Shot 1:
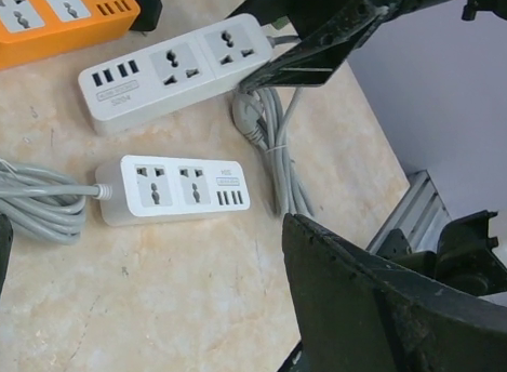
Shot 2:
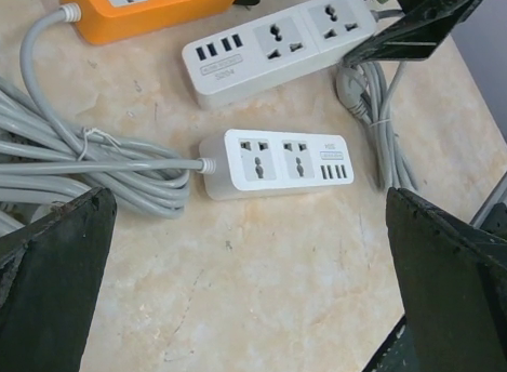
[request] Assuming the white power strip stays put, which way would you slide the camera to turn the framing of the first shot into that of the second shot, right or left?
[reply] Left
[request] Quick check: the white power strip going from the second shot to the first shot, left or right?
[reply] Left
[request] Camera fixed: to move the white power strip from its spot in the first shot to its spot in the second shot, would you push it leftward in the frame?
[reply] No
